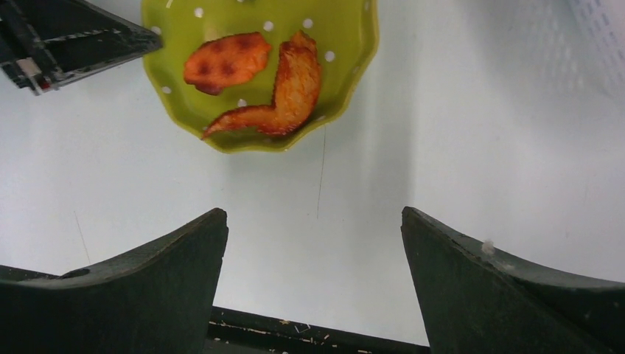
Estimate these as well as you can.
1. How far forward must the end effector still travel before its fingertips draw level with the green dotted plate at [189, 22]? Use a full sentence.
The along-axis distance from the fingertips to the green dotted plate at [189, 22] works out to 18.2 centimeters.
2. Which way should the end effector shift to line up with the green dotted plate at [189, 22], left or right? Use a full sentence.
Relative to the gripper, the green dotted plate at [189, 22] is on the left.
